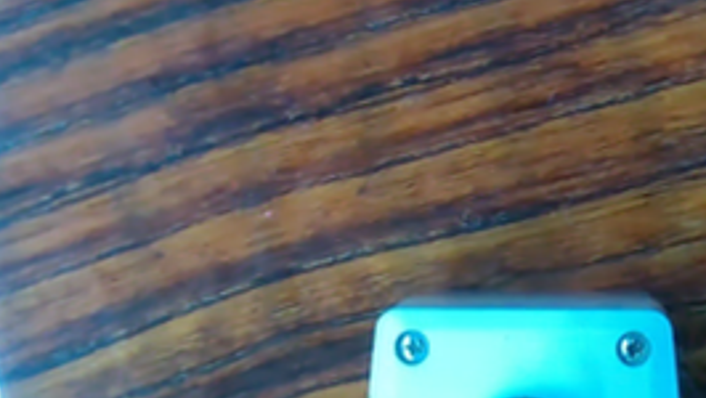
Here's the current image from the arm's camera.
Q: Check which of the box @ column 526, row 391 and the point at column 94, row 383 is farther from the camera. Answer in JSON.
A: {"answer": "point at column 94, row 383"}
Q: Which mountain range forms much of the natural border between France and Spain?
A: The Pyrenees form much of the natural border between France and Spain.
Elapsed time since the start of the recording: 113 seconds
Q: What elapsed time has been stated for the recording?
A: The stated elapsed time is 113 seconds.
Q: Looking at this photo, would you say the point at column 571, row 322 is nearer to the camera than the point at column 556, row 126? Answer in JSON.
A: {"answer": true}
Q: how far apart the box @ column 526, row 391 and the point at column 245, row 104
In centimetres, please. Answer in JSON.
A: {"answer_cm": 14.1}
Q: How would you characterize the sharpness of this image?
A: Somewhat soft and blurry.
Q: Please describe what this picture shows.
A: The picture shows a dark-striped, brown wood-grain surface with part of a bright cyan object bearing two screws at the lower right.
